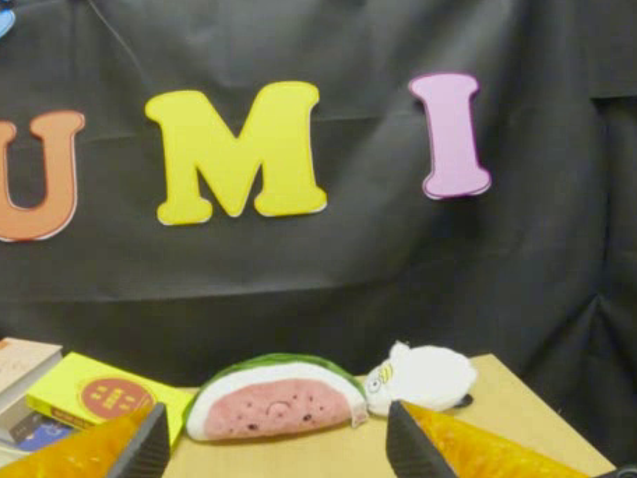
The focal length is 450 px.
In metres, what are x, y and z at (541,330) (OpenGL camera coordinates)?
(0.570, -0.274, -1.030)

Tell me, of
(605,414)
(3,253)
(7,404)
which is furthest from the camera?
(605,414)

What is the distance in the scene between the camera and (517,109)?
0.945 metres

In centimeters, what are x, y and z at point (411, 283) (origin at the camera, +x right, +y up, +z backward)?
(20.5, -11.2, -97.6)

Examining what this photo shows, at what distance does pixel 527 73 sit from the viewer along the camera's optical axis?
931mm

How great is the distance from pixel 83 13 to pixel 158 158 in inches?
16.63

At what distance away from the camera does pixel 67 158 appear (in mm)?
823

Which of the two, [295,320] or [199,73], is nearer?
[199,73]

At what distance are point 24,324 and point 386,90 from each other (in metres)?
1.007

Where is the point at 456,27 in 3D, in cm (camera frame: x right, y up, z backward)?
(32.6, 54.8, -89.0)

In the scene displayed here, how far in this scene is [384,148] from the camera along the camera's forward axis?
2.986 feet

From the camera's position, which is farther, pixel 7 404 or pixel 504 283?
pixel 504 283

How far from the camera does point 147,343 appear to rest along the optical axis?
2.975 feet

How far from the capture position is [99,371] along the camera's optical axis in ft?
2.339

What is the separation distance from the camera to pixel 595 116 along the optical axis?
37.63 inches

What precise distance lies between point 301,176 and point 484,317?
57.7cm

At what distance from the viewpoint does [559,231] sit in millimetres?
995

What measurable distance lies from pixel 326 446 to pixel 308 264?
42.5 cm

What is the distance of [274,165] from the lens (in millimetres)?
892

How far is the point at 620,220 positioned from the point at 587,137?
0.251 metres

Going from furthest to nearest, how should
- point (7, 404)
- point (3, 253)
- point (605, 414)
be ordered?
point (605, 414)
point (3, 253)
point (7, 404)

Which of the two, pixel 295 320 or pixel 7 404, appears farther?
pixel 295 320

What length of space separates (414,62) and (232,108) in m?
0.408
